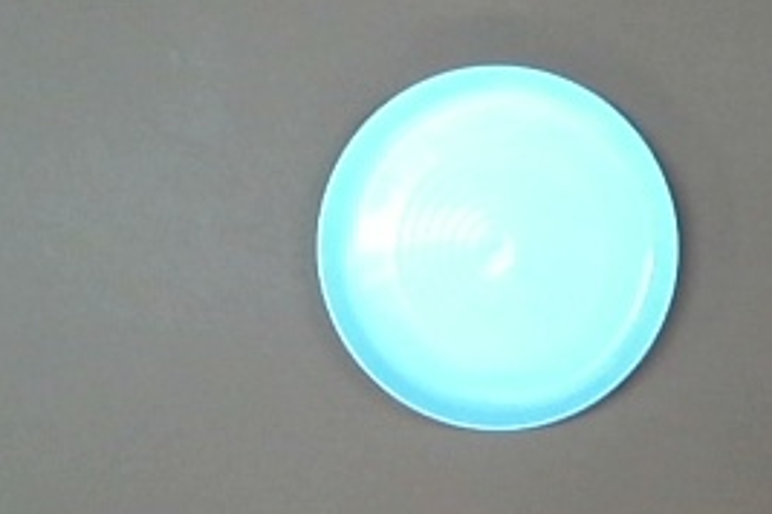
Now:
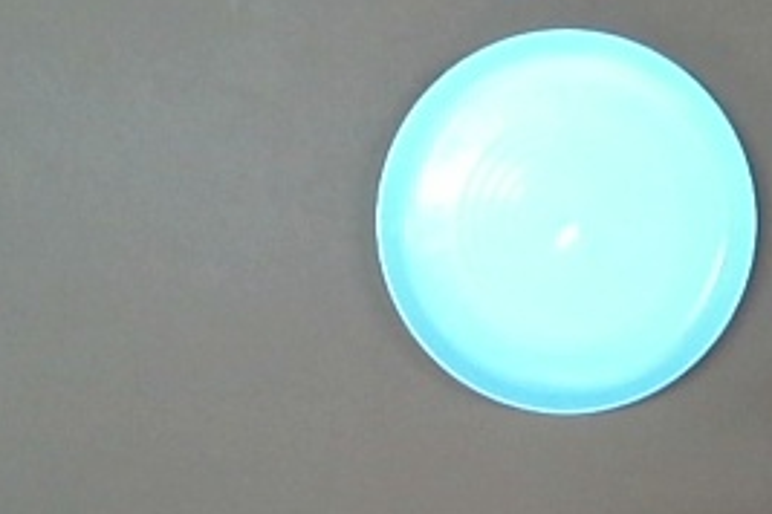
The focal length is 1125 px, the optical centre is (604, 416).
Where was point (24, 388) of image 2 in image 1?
out of view
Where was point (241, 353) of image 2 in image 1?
[197, 391]
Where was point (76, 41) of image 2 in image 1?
[27, 104]
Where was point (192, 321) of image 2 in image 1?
[148, 363]
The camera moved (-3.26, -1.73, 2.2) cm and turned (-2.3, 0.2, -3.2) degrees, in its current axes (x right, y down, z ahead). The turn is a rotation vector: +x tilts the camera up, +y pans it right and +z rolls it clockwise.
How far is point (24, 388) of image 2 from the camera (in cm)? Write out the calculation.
Match in image 1: out of view, so can't triangulate
Depth ≈ 58.6 cm
